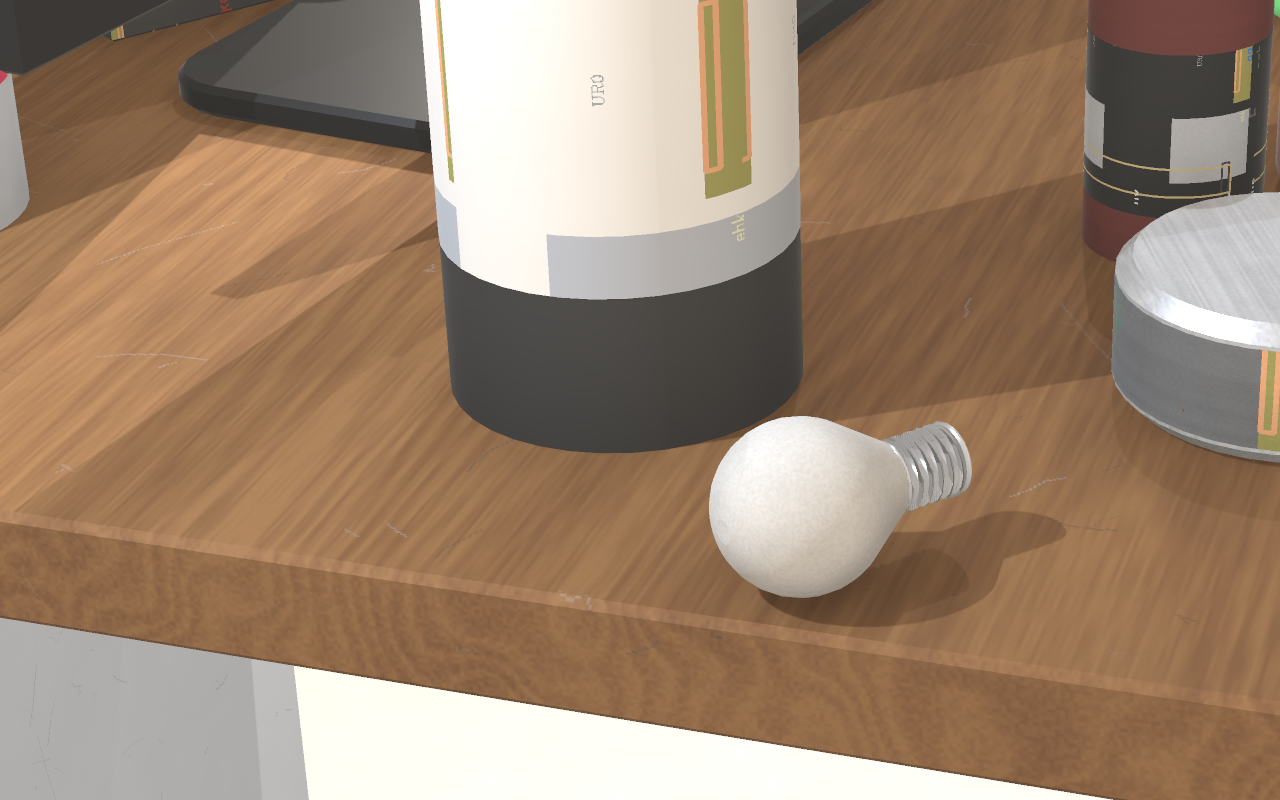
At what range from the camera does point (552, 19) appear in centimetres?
63.5

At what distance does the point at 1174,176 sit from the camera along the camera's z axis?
748 mm

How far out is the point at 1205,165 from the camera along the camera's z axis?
2.449 ft

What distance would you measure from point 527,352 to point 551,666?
3.25 inches

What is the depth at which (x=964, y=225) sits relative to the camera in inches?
31.21

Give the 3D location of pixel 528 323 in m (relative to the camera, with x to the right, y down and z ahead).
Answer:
(-0.026, -0.018, 0.673)

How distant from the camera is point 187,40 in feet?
3.13

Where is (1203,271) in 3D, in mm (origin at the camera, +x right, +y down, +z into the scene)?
(132, -30, 676)

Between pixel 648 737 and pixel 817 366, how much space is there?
44.44 inches

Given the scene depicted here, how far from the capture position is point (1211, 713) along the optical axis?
58.0 cm

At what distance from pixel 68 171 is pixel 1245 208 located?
0.35 m

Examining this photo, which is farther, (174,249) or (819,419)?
(174,249)

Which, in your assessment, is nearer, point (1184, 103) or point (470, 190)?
point (470, 190)

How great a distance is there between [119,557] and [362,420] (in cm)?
7.3

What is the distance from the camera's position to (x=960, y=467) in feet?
2.05

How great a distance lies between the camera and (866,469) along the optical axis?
23.77 inches

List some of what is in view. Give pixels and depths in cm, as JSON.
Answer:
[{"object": "bulb", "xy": [825, 498], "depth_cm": 59.7}]

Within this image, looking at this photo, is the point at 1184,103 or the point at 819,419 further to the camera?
the point at 1184,103
